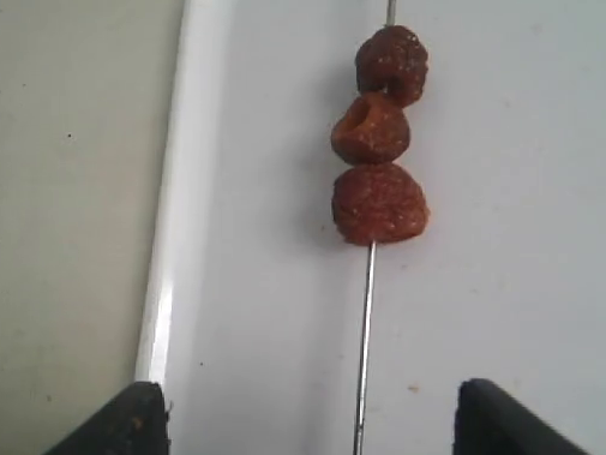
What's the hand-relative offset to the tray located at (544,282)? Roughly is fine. 3 inches to the right, then 0 inches up, then 2 inches forward
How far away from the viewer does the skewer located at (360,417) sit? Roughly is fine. 7 inches
